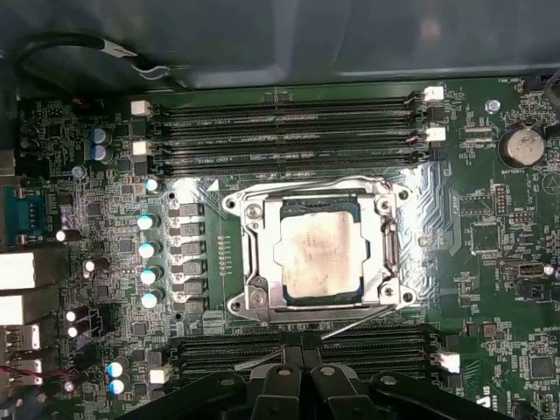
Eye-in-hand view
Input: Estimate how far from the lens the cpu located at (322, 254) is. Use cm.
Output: about 18.4 centimeters
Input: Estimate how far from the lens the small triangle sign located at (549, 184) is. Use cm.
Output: about 19.3 centimeters
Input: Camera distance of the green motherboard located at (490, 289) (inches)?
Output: about 7.6 inches
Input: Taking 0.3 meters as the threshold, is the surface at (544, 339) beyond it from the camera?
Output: no
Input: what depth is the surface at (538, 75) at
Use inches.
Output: about 7.5 inches
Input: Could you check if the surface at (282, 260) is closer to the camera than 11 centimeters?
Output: no
